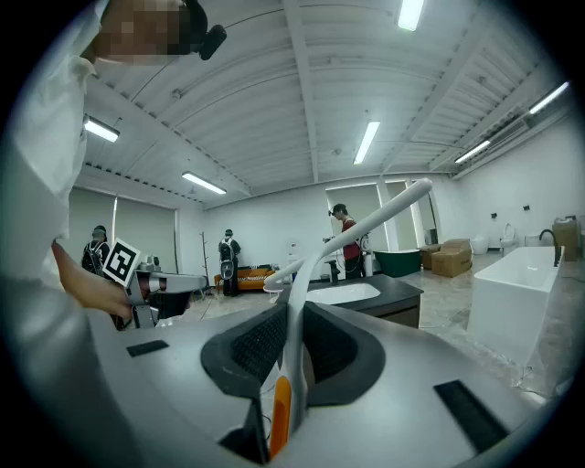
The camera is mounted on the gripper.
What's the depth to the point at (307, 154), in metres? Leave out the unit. 2.622
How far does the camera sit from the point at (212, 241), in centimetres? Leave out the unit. 420.5
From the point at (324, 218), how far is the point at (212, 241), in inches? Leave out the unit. 144.0
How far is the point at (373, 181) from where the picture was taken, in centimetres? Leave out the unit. 362.1
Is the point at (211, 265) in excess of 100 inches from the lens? yes
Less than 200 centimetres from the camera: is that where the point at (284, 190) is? no
